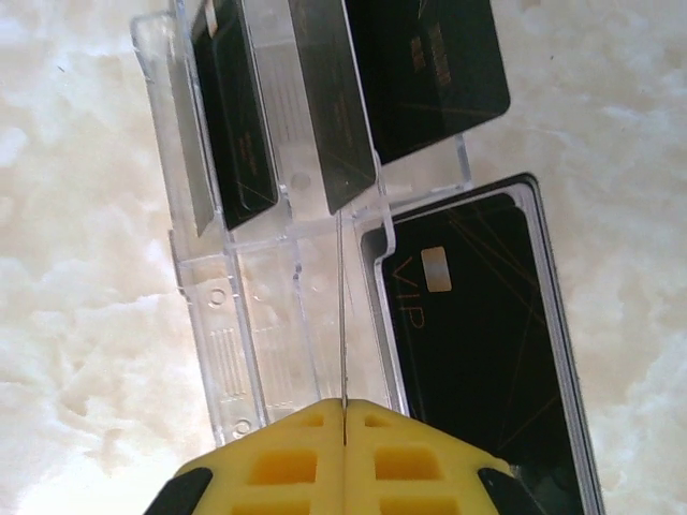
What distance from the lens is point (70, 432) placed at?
19.1 centimetres

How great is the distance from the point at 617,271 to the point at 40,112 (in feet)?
0.943

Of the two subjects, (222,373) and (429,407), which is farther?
(222,373)

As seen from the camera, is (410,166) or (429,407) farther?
(410,166)

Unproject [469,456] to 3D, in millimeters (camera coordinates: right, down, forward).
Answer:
(20, 31, 66)

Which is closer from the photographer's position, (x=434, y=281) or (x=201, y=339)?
(x=434, y=281)

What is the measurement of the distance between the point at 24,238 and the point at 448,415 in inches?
7.86

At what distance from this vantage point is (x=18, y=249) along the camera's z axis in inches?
7.55

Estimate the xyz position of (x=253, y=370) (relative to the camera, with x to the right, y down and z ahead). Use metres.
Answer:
(-0.042, 0.051, 0.196)

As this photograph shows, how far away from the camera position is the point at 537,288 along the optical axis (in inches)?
3.19

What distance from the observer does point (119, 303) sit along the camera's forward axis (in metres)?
0.194

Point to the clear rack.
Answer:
(231, 342)

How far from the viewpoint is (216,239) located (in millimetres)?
196

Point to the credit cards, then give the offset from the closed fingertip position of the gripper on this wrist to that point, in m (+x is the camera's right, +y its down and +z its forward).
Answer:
[231,140], offset (-0.037, -0.075, 0.045)

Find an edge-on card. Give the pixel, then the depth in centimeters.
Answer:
(344,322), 19.7 centimeters

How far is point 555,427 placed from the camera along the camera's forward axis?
8.2 cm

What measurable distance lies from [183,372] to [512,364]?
0.156 meters

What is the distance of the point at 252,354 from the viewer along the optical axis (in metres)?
0.196

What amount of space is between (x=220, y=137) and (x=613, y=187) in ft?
0.619

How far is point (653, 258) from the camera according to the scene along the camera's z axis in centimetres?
20.9

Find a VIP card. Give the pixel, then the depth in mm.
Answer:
(472, 366), 97 mm
